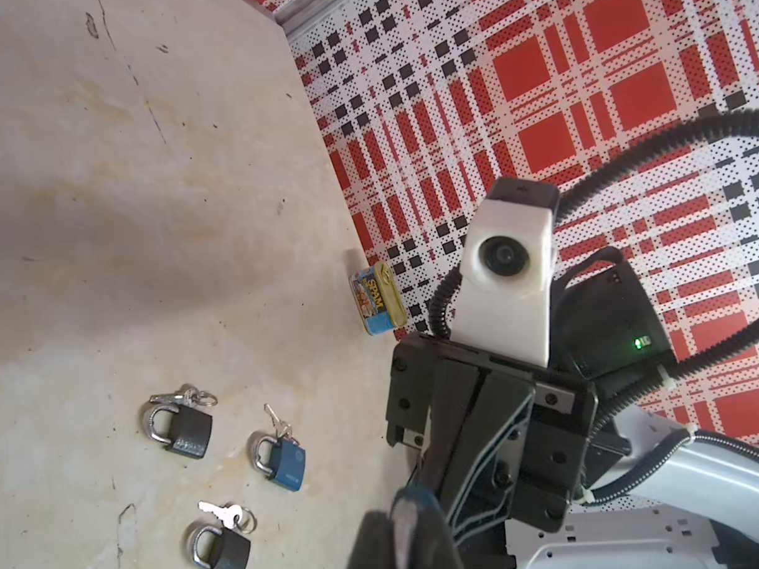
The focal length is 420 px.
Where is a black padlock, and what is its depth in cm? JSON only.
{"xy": [225, 566], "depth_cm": 31.0}
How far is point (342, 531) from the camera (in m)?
0.455
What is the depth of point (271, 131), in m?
0.573
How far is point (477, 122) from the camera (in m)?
0.695
